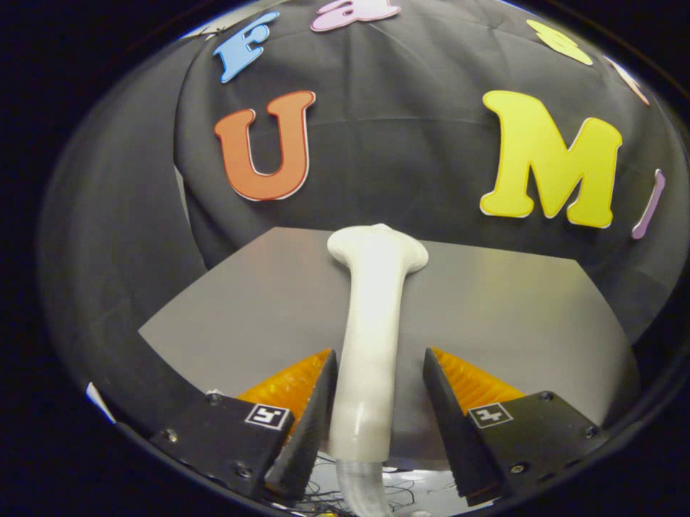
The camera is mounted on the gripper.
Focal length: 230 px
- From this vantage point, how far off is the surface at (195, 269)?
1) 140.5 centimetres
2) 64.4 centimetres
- 2) 64.4 centimetres
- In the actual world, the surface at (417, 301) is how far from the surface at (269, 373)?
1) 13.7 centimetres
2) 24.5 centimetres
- 1) 13.7 centimetres
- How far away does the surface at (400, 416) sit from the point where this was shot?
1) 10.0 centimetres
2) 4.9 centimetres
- 1) 10.0 centimetres
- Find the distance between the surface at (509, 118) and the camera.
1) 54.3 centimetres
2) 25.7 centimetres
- 2) 25.7 centimetres
